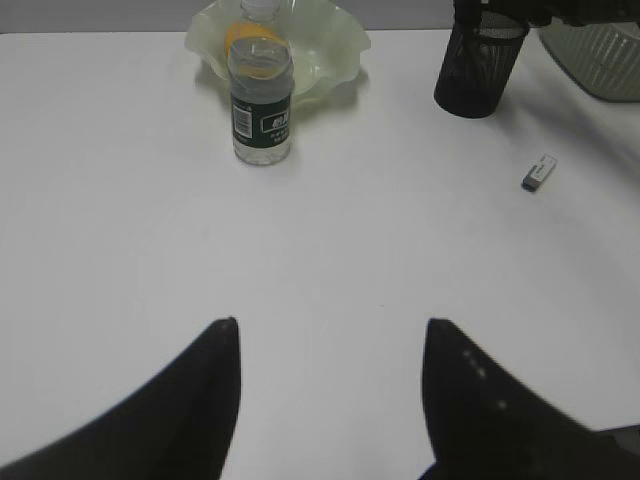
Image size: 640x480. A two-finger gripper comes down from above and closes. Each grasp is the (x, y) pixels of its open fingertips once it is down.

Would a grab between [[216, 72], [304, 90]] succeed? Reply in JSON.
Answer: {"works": true}

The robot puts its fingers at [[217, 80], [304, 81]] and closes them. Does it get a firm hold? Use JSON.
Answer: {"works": true}

